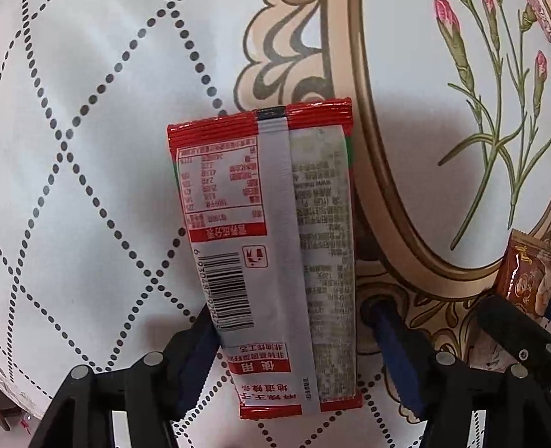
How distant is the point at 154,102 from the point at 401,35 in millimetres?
104

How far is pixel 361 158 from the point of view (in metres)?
0.100

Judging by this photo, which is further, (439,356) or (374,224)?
(374,224)

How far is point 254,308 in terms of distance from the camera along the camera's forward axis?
0.319 feet

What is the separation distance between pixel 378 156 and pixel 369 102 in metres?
0.022

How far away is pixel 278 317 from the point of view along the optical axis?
3.87 inches

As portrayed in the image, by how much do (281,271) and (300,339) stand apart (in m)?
0.031

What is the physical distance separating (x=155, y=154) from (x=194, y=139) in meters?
0.027

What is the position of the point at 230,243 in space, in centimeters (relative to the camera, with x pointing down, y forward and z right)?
(0.6, 9.1, -1.5)

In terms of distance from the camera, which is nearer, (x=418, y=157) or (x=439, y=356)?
(x=439, y=356)

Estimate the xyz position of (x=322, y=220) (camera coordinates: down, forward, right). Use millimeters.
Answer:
(-1, 88, 15)

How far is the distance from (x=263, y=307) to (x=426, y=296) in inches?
3.19

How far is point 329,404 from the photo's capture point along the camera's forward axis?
110mm

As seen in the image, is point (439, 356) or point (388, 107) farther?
point (388, 107)

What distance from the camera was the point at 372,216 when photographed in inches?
4.12

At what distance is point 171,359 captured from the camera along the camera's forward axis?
7.8 cm

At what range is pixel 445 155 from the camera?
3.92 inches

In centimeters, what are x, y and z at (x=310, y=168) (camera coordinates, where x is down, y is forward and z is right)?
(-1.7, 8.4, 1.1)

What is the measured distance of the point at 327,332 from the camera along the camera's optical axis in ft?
0.329

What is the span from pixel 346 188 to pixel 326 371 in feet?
0.255

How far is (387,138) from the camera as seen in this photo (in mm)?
99
